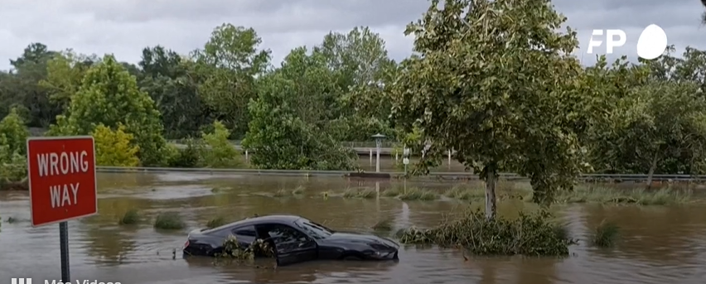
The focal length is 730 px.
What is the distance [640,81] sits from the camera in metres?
15.0

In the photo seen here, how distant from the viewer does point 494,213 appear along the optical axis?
15.4 metres

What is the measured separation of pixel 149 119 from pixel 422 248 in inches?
1081

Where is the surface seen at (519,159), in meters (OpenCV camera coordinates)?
(3.22, 0.34, 14.15)

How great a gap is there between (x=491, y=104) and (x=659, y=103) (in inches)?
705

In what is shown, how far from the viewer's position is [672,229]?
59.8 feet

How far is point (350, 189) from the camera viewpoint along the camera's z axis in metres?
26.5

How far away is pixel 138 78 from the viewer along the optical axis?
162ft

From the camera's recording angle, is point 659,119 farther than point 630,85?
Yes

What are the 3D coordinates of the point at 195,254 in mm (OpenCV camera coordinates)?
(-2939, 2110, 13742)

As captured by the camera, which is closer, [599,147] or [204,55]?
[599,147]

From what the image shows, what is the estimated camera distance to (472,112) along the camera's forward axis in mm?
13641

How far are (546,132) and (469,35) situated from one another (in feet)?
7.94

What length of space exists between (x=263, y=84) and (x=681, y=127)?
1938 cm

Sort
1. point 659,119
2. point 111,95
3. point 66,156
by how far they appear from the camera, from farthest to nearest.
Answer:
point 111,95, point 659,119, point 66,156

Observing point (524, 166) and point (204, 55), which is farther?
point (204, 55)

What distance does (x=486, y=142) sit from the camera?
561 inches

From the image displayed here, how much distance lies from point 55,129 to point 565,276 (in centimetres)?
2472

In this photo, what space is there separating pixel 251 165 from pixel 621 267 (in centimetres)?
2597

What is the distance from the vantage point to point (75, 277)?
10.9 metres

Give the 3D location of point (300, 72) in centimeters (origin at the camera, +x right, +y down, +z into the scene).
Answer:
(-263, -348, 3675)

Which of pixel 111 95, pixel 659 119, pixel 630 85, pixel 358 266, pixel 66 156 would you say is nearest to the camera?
pixel 66 156

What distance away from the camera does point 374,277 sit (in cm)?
1178
